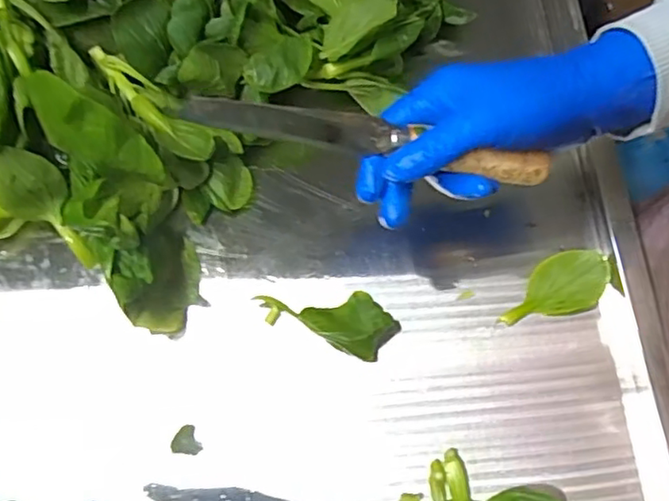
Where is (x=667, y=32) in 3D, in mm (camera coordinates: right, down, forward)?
(167, -109, 309)

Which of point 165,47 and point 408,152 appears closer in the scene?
point 408,152

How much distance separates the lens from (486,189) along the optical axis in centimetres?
33.7

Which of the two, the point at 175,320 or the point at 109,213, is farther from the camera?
the point at 175,320

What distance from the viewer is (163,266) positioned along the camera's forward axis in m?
0.422

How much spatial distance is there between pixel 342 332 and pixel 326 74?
18.6cm

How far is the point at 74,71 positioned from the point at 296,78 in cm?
14.2

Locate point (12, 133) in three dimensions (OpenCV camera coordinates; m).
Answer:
(-0.197, -0.072, 0.378)

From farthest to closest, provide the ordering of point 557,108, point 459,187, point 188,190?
point 188,190 > point 459,187 > point 557,108

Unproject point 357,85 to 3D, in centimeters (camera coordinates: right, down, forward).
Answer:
(1.7, -12.0, 44.8)

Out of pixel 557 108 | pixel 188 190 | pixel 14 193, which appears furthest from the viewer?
pixel 188 190

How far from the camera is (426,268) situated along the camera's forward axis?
54.2 centimetres

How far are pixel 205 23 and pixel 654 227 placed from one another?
36.9 centimetres

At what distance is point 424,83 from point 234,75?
15.6 centimetres

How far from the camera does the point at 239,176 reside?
0.441 m

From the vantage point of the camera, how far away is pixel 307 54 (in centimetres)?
41.5

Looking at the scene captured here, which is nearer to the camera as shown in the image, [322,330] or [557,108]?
[557,108]

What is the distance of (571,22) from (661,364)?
0.857 feet

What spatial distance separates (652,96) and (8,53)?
1.216 ft

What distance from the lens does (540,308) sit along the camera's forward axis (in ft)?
1.425

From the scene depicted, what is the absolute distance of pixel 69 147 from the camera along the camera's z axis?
1.147 ft

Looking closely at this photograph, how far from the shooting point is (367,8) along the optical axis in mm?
436

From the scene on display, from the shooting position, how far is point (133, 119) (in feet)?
1.359
